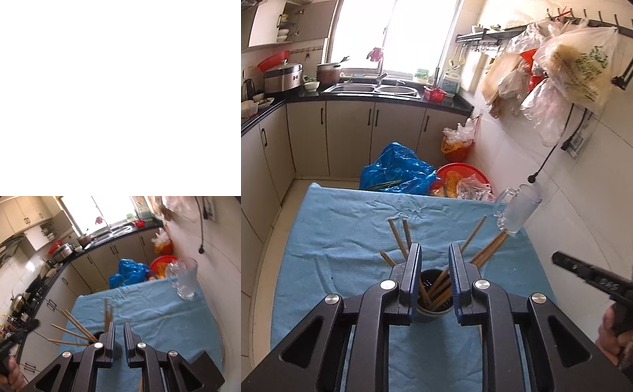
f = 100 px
Prompt: Compare the point at 186,295 with the point at 74,233: which one is closer to the camera?
Response: The point at 186,295, by the look of it.

Prompt: Compare the point at 94,260 with the point at 125,236: which one is closer to the camera?
Response: The point at 125,236, by the look of it.

Prompt: Compare the point at 135,237 with the point at 83,319: which one is closer to the camera?
Response: The point at 83,319, by the look of it.

Prompt: What depth would a depth sensor at the camera report for the point at 84,231? Use centimeters.
Response: 164.9 centimeters from the camera.

Prompt: How far from the point at 74,233 is the point at 125,236? Use centimeters.
Response: Straight line: 109.8 centimeters.

